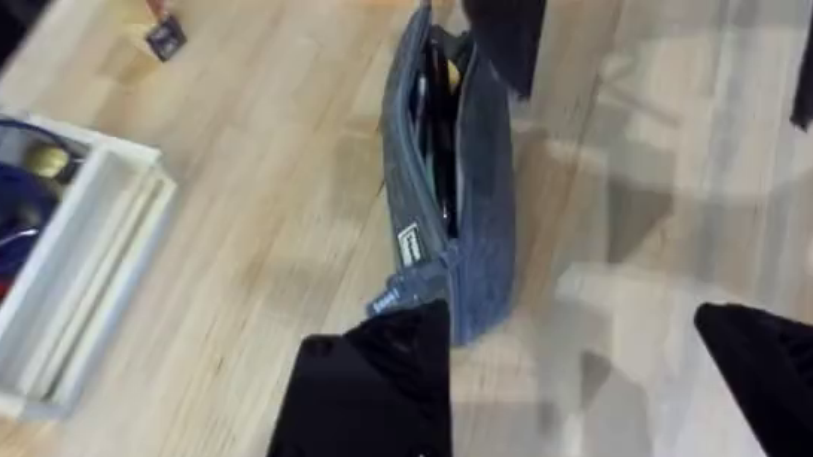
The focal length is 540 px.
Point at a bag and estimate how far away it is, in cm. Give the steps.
Position in the image: (447, 151)
Opposite edges: (384, 170), (513, 179)
Apparent size = √((513 − 384)² + (179 − 170)²) = 129 px
Actual size ≈ 8.2 cm
Distance from the camera = focal length × actual size / apparent size = 540 × 8.2 / 129 = 34.3 cm
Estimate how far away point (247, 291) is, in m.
0.38
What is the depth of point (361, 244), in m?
0.39
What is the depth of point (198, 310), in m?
0.37
